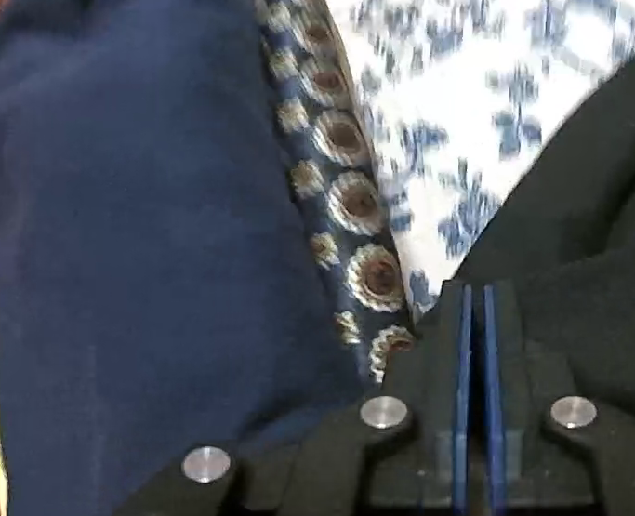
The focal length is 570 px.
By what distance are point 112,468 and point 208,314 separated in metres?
0.03

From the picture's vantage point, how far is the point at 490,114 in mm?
178

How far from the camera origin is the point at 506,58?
0.18 metres

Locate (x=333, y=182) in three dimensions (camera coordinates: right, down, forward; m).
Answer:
(0.004, -0.018, 0.134)

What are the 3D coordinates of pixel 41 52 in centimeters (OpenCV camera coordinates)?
(-7.4, -4.7, 12.8)

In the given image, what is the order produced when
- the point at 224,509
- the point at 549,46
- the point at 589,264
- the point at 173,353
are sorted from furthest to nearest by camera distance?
the point at 549,46
the point at 589,264
the point at 173,353
the point at 224,509

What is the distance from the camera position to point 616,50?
159 mm

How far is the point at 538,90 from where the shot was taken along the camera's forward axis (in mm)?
171

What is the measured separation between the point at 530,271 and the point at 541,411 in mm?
65

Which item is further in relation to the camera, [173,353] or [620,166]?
[620,166]

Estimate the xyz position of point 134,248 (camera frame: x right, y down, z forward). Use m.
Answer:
(-0.036, -0.001, 0.107)

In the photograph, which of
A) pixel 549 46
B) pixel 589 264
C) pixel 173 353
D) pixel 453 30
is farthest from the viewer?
pixel 453 30

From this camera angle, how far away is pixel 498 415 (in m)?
0.08

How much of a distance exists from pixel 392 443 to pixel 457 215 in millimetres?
113

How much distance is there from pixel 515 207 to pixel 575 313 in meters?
0.04

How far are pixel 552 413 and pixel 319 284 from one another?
0.06 metres

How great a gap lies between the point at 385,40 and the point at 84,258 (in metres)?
0.49

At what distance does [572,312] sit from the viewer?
0.12 meters

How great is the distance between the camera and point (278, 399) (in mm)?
98

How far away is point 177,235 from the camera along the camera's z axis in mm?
108

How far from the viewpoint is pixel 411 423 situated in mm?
77

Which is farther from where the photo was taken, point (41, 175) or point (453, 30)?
point (453, 30)

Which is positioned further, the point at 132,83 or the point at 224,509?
the point at 132,83
